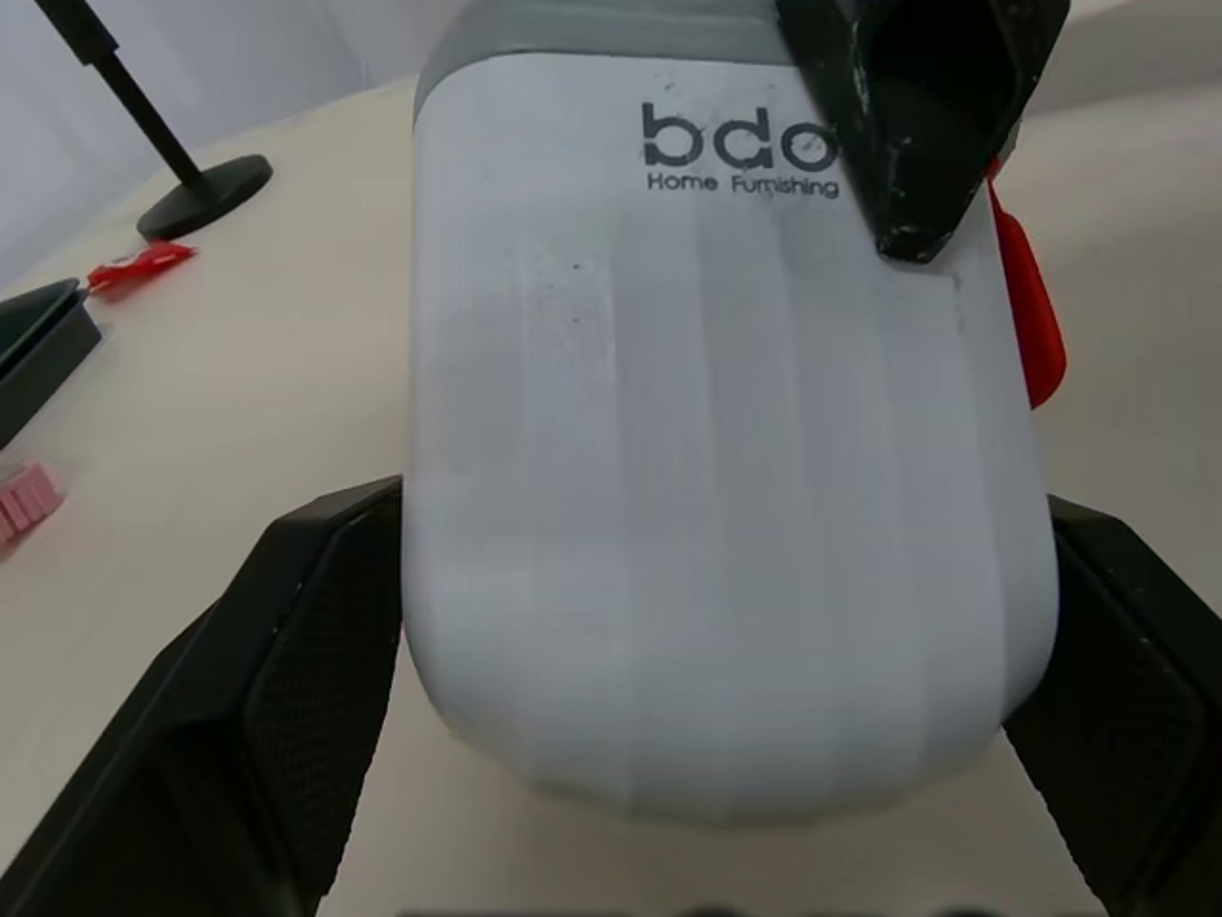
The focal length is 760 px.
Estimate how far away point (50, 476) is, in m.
0.298
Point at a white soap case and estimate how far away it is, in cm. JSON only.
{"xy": [726, 480], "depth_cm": 6.5}
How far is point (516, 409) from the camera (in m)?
0.067
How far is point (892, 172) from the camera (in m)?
0.071
